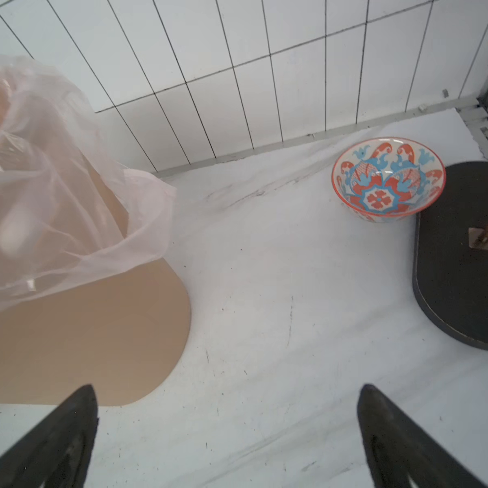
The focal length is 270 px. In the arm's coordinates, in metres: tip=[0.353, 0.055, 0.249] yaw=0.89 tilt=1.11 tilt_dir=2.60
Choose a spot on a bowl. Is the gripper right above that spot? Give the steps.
Bowl: pixel (388, 182)
Spot straight below the gripper: (294, 437)
Offset right in the image: about 0.169 m
Offset up in the image: about 0.279 m
Image right, in the arm's axes = (cos(yaw), sin(yaw)) = (cos(0.89), sin(0.89)) = (0.629, 0.777)
Image up, in the arm's axes = (-sin(yaw), cos(yaw)) = (-0.777, 0.629)
Move = offset right * image right + offset up * image up = 0.169 * (0.629, 0.777) + 0.279 * (-0.777, 0.629) = (-0.110, 0.307) m
Goal = tip + move = (0.353, 0.055) + (-0.110, 0.307) = (0.243, 0.362) m
Distance to move = sqrt((-0.110)^2 + 0.307^2) = 0.326 m
Lined up (within 0.02 m)? 0.326 >= 0.02, so no
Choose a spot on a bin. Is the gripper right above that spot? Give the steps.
Bin: pixel (58, 330)
Spot straight below the gripper: (294, 437)
Offset right in the image: about -0.136 m
Offset up in the image: about 0.051 m
Image right, in the arm's axes = (cos(yaw), sin(yaw)) = (cos(0.89), sin(0.89)) = (0.629, 0.777)
Image up, in the arm's axes = (-sin(yaw), cos(yaw)) = (-0.777, 0.629)
Move = offset right * image right + offset up * image up = -0.136 * (0.629, 0.777) + 0.051 * (-0.777, 0.629) = (-0.125, -0.074) m
Goal = tip + move = (0.353, 0.055) + (-0.125, -0.074) = (0.228, -0.019) m
Distance to move = sqrt((-0.125)^2 + (-0.074)^2) = 0.145 m
Lined up (within 0.02 m)? 0.145 >= 0.02, so no
